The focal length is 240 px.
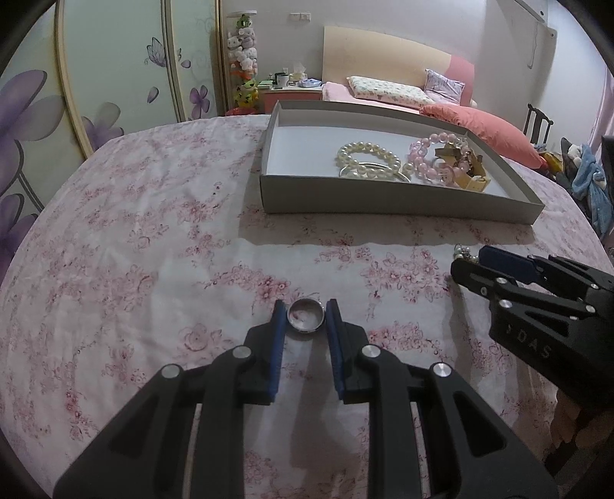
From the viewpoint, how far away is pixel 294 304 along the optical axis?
5.02 inches

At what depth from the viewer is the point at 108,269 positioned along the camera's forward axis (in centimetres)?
13.6

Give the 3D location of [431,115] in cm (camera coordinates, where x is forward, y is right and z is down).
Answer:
(114.3, 77.6, -84.1)

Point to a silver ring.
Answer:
(306, 315)

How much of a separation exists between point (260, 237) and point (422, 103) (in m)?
1.836

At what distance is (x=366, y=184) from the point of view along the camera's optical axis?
0.155 metres

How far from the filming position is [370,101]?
138.9cm

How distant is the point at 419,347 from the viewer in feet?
0.376

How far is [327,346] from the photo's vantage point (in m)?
0.116

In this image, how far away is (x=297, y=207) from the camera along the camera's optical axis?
0.172m

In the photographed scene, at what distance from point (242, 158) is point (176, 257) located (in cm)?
13.6

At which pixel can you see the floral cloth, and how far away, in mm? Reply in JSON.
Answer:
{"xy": [153, 249], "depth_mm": 151}

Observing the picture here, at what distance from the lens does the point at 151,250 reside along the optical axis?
15.1cm

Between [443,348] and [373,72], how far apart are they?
7.088 ft

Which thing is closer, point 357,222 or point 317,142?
point 357,222

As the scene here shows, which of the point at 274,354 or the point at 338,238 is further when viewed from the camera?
the point at 338,238

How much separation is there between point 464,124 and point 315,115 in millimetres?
996

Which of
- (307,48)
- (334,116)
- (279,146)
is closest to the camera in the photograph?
(279,146)

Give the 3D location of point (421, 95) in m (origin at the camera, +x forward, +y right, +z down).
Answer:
(1.378, 0.895, -1.200)
